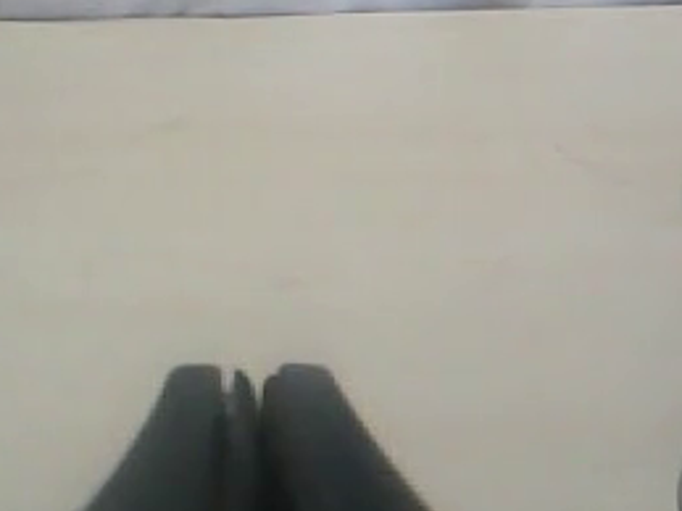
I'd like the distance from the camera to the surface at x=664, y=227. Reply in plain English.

0.505 meters from the camera.

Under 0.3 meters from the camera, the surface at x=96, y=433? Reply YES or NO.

NO.

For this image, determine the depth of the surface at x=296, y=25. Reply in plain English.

Estimated at 0.650 meters.

